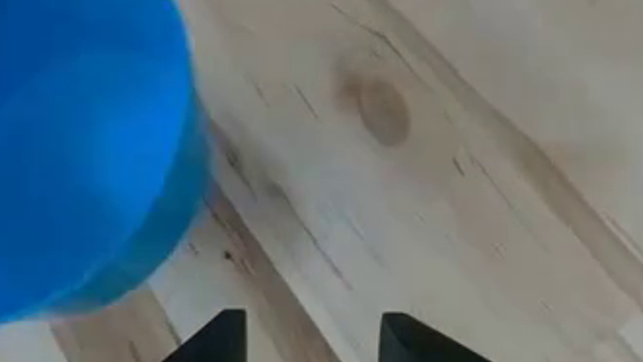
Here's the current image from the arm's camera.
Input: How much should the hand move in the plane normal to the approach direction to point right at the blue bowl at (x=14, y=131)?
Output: left: 0.097 m and up: 0.017 m
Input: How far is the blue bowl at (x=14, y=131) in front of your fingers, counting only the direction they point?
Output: 0.123 m
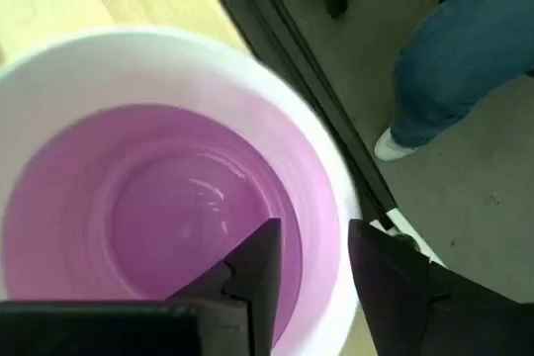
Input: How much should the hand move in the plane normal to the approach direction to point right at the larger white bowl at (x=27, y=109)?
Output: left: 0.109 m and up: 0.040 m
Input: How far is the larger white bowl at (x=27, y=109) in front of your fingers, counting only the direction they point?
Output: 0.025 m
